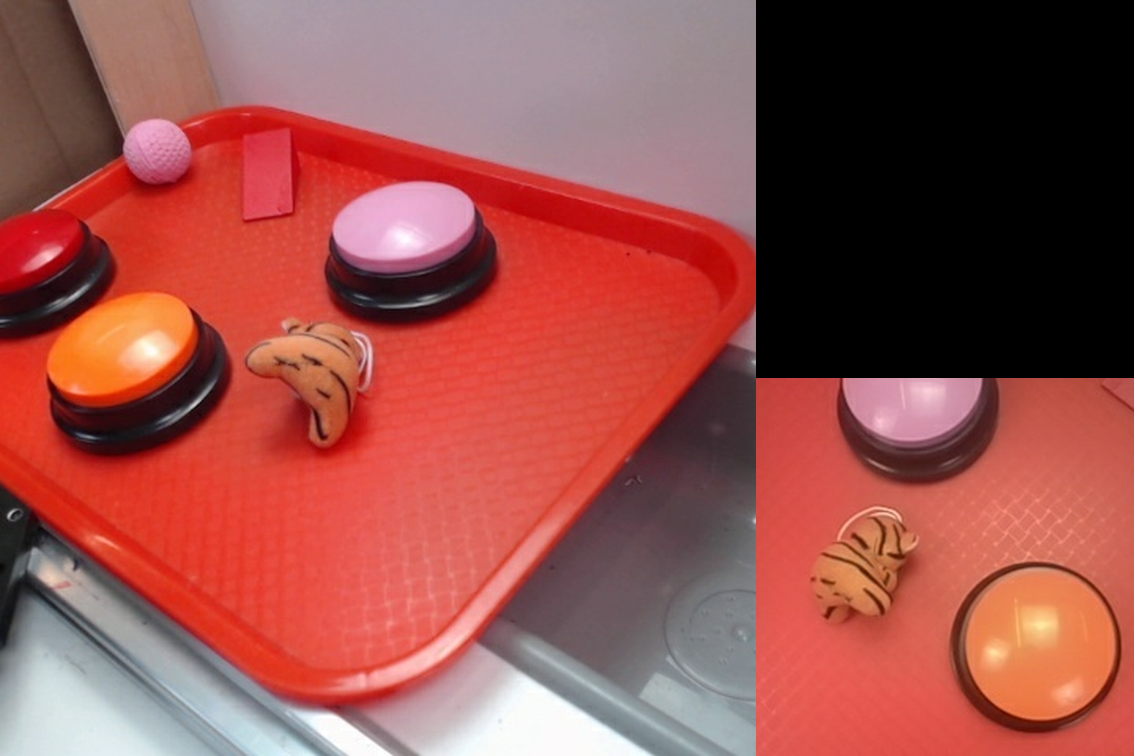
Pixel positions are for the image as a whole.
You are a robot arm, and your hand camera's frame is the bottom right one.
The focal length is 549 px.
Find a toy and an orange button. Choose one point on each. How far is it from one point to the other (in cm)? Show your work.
Toy: pixel (863, 564), depth ≈ 27.0 cm
Orange button: pixel (1035, 642), depth ≈ 27.1 cm
Gap across the image ≈ 9.3 cm
Depth gap = 27.1 - 27.0 = 0.1 cm
Total distance = sqrt(gap across the image^2 + depth gap^2) = sqrt(9.3^2 + 0.1^2) = 9.3 cm
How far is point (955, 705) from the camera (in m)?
0.30
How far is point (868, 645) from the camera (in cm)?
30.0
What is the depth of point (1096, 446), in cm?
30.8
